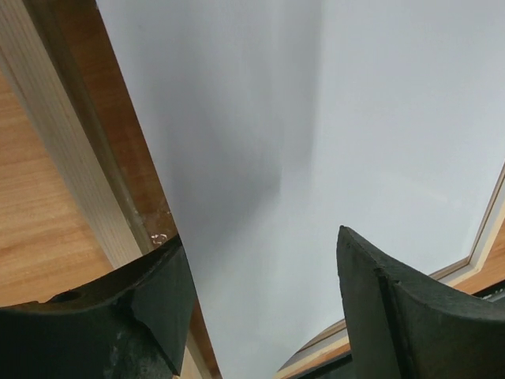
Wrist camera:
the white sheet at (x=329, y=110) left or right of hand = right
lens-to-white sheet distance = 19.4 centimeters
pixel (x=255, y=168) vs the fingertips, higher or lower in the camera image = higher
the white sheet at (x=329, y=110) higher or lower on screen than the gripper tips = higher
